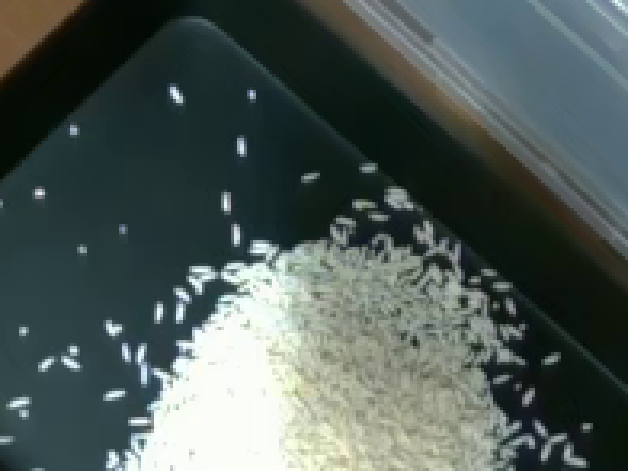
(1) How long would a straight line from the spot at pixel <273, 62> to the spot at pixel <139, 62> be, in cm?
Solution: about 4.7 cm
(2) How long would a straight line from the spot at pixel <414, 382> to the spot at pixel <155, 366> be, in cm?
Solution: about 8.6 cm
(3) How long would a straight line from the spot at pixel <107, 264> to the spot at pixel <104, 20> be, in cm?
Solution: about 8.1 cm
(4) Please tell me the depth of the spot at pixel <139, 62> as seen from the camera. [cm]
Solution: about 36.3 cm
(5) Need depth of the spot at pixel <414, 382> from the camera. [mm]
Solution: about 349 mm
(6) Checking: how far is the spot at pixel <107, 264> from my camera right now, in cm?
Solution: about 34.4 cm
